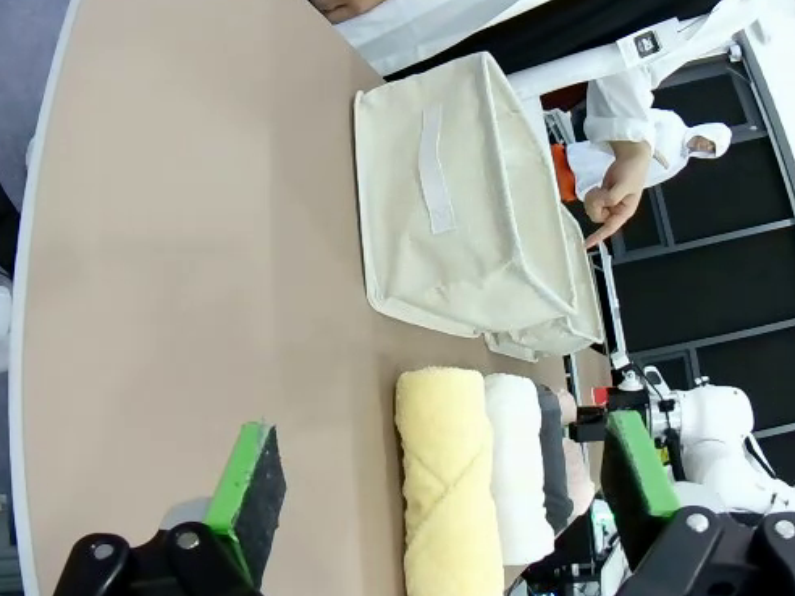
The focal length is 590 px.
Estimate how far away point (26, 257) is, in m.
0.21
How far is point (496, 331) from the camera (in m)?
0.73
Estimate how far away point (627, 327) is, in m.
4.12
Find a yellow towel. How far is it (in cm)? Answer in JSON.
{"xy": [443, 553], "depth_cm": 42.3}
